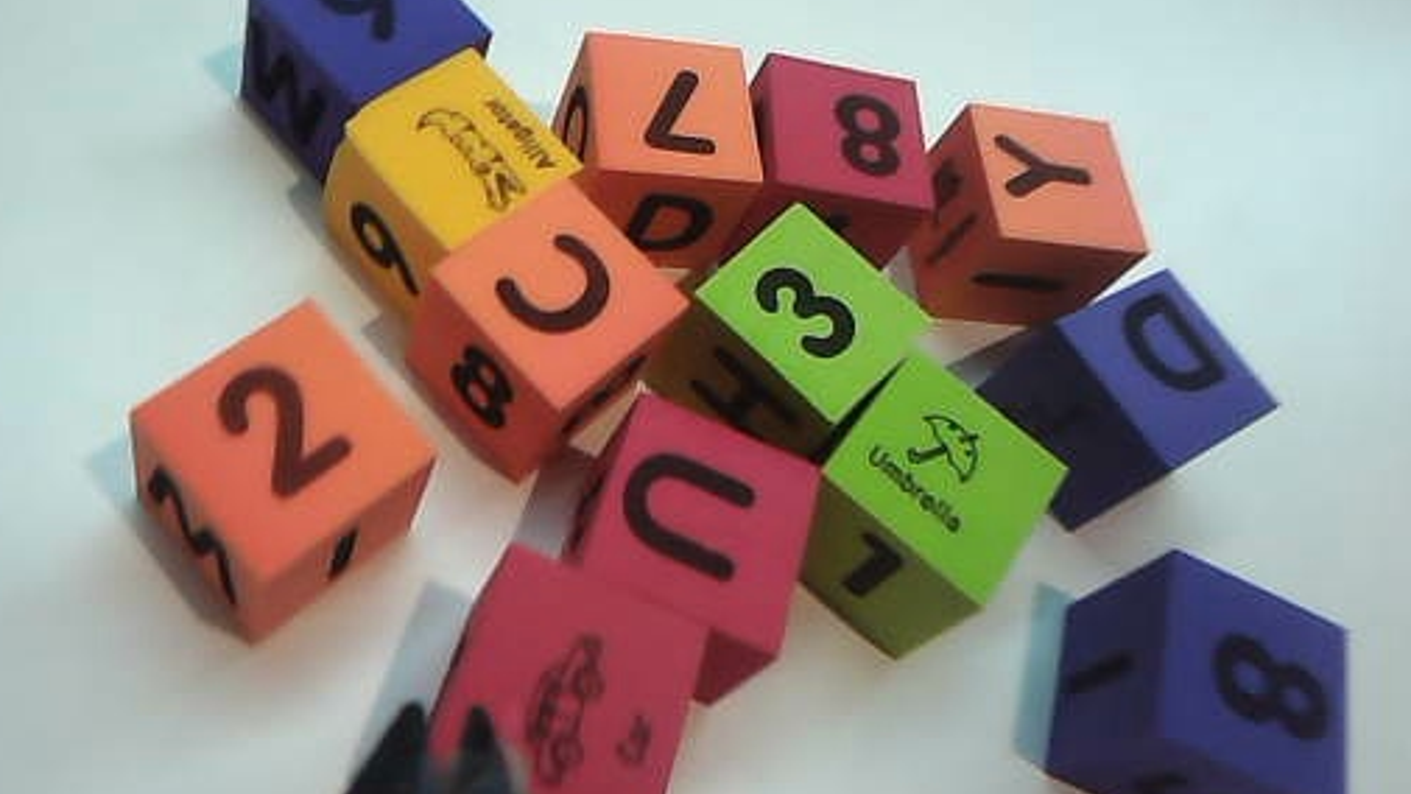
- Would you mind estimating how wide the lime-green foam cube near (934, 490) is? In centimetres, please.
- ~5.1 cm.
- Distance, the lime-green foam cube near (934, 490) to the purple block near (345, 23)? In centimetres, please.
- ~20.4 cm.
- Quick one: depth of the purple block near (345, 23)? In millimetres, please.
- ~360 mm.
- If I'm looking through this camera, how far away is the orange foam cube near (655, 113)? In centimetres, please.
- ~36.9 cm.
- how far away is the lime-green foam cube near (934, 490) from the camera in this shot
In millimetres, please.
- ~325 mm.
